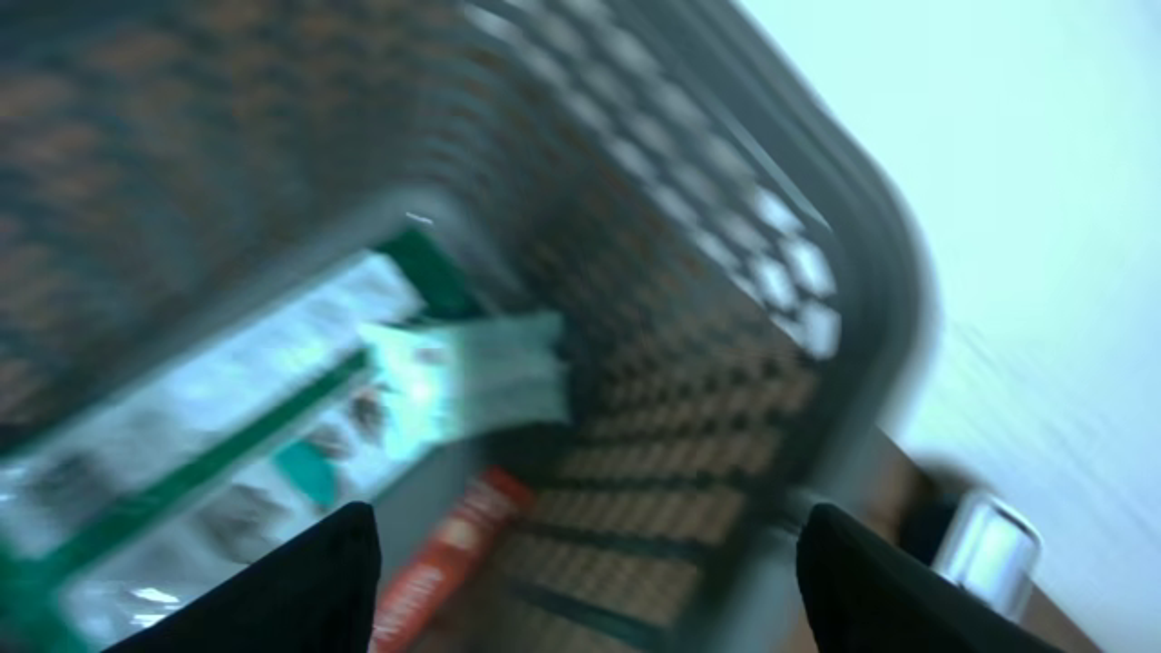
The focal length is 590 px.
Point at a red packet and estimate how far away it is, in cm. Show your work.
Location: (454, 552)
Edge pixels: (422, 548), (463, 582)
Span in the image = √((463 − 422)² + (582 − 548)²) = 53 px
Actual span ≈ 3.3 cm
Depth = focal length × actual span ÷ span in the image = 590 × 3.3 ÷ 53 = 36.7 cm
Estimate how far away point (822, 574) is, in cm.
8.8
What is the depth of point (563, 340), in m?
0.448
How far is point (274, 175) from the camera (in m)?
0.298
